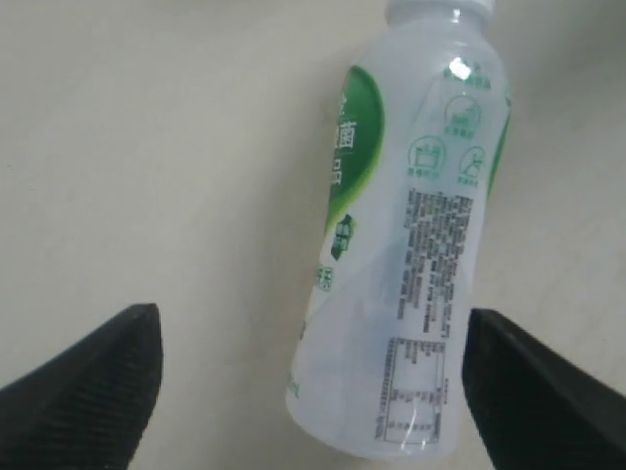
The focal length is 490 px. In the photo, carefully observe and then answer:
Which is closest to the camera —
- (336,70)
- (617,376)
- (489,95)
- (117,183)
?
(489,95)

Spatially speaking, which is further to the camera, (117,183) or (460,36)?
(117,183)

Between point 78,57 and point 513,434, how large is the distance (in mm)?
267

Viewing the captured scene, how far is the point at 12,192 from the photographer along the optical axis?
26.6 centimetres

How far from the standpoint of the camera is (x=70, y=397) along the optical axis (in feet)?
0.259

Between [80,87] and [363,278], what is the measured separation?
0.196m

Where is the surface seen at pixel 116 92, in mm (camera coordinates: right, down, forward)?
(-102, -74, 254)

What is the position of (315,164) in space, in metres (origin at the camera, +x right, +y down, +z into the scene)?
(0.001, -0.033, 0.229)

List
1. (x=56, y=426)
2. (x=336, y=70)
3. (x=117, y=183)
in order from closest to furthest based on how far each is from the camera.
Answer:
(x=56, y=426) < (x=336, y=70) < (x=117, y=183)

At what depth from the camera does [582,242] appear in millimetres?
203

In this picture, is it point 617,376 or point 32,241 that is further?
point 32,241

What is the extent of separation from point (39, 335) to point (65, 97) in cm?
12.6

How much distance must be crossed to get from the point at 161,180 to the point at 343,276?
129mm

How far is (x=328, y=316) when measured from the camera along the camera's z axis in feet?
0.533

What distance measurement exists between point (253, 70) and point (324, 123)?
4.6cm

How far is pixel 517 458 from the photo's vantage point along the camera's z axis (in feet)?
0.316

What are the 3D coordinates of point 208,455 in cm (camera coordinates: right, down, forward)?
(-4.9, 10.3, 23.7)

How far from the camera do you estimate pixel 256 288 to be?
0.234m

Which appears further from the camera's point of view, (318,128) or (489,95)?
(318,128)

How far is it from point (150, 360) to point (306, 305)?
12.1cm

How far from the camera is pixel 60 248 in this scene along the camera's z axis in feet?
0.847

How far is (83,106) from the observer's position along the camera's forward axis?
25.8 cm

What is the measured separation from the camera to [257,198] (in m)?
0.235
